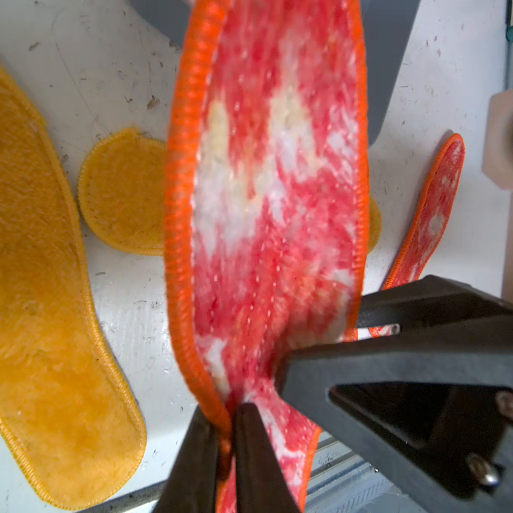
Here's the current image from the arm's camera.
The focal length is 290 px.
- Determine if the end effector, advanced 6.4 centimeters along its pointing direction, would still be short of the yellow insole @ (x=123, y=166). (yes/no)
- Yes
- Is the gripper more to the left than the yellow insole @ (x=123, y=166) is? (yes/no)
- No
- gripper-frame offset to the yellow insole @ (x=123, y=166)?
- Left 5.4 centimeters, up 5.9 centimeters, forward 9.3 centimeters
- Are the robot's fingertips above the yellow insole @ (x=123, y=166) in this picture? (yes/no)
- No
